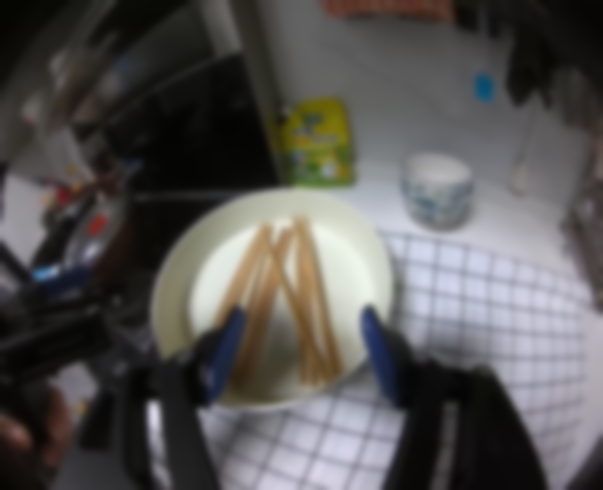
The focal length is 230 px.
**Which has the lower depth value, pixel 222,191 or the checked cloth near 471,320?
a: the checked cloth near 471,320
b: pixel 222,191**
a

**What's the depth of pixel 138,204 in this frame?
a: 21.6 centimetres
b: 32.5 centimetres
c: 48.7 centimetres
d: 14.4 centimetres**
b

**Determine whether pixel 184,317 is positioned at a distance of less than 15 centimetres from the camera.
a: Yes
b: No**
b

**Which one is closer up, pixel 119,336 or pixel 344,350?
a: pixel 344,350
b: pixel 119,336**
a

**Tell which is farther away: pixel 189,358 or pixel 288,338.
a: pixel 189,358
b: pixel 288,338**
b

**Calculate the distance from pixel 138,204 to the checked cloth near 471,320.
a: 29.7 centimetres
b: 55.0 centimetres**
b

